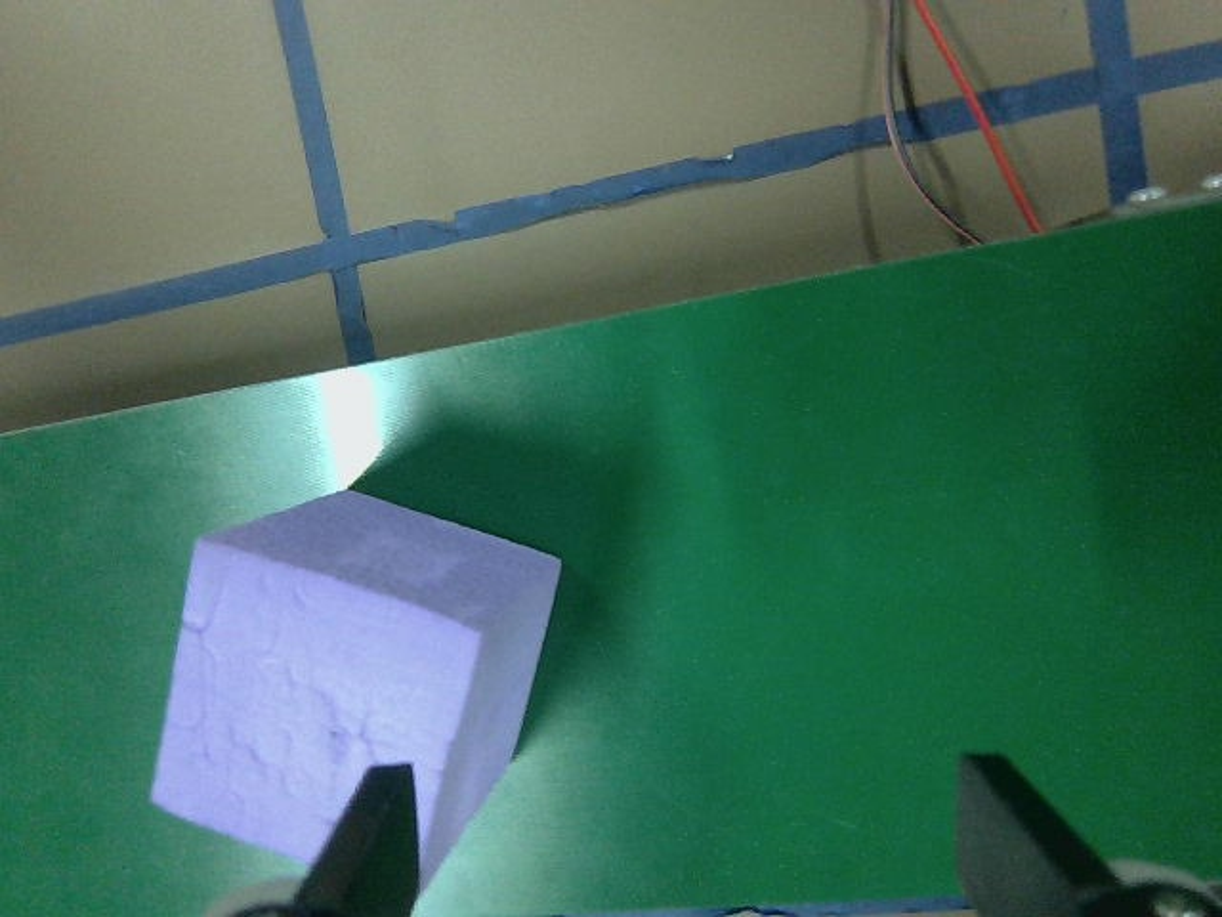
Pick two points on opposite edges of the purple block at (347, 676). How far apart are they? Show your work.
True size ≈ 8.1 cm
Endpoints: (300, 863), (391, 506)
Apparent size = √((391 − 300)² + (863 − 506)²) = 368 px
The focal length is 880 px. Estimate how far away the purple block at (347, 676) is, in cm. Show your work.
Distance from the camera = focal length × true size / apparent size = 880 × 8.1 / 368 = 19.4 cm
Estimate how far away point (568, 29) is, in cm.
26.6
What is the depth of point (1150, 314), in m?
0.185
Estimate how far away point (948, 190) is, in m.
0.253
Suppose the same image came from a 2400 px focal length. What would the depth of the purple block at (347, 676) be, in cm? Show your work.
Distance from the camera = focal length × true size / apparent size = 2400 × 8.1 / 368 = 52.8 cm
